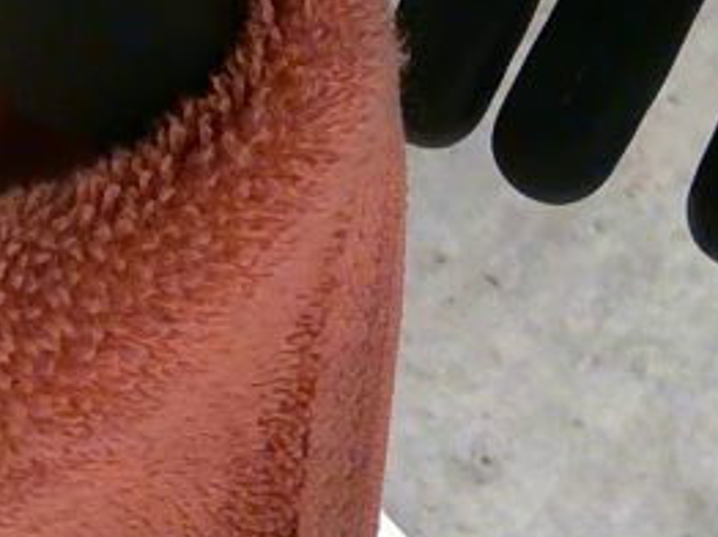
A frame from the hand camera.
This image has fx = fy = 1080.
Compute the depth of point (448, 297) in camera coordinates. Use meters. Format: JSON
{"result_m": 0.715}
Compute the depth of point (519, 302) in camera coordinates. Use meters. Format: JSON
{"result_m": 0.697}
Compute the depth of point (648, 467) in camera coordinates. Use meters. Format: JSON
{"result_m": 0.670}
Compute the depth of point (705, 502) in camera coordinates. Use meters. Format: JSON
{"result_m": 0.657}
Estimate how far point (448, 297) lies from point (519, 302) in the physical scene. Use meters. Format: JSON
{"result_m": 0.048}
